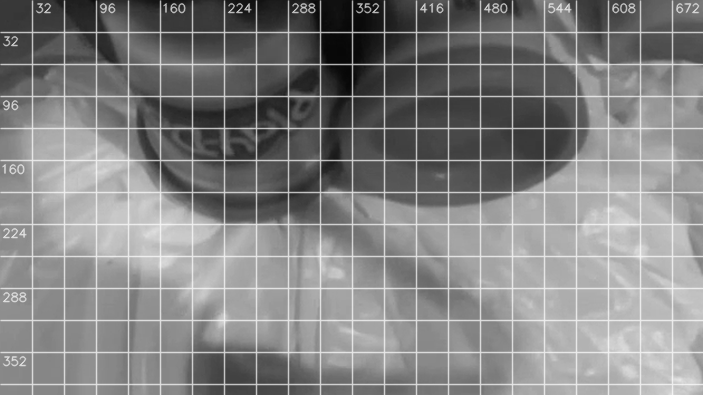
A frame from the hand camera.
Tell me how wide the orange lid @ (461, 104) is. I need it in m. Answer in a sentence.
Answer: That'd be about 0.049 m.
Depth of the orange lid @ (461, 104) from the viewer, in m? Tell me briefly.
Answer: Roughly 0.163 m from the viewpoint.
